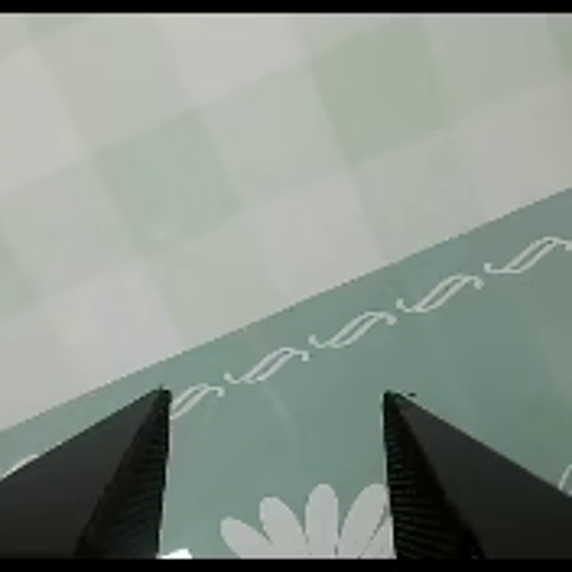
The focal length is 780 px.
What's the length of the vector from the surface at x=518, y=375 to the surface at x=138, y=268? Round it.
Approx. 15 centimeters.
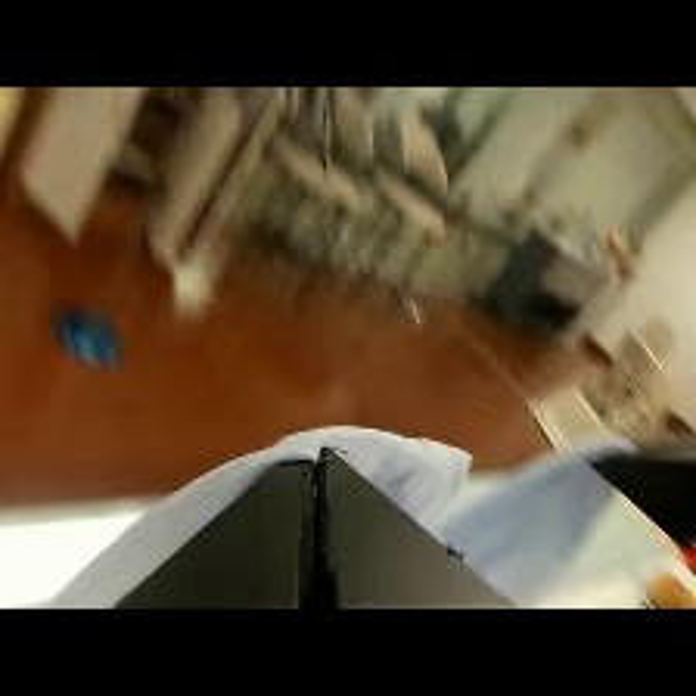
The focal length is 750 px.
What's the length of the vector from the surface at x=247, y=386 to the surface at x=228, y=324? Round it.
Approx. 37 centimeters.
